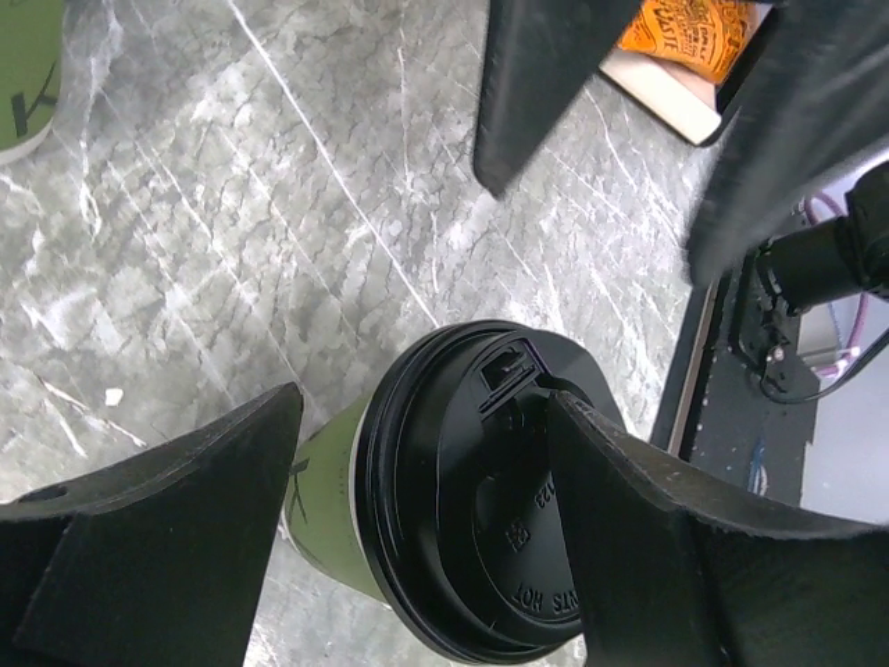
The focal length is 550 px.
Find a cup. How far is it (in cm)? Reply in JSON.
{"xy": [421, 503], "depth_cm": 12.0}
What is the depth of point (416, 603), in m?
0.120
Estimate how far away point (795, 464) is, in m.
0.408
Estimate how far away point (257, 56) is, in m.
0.271
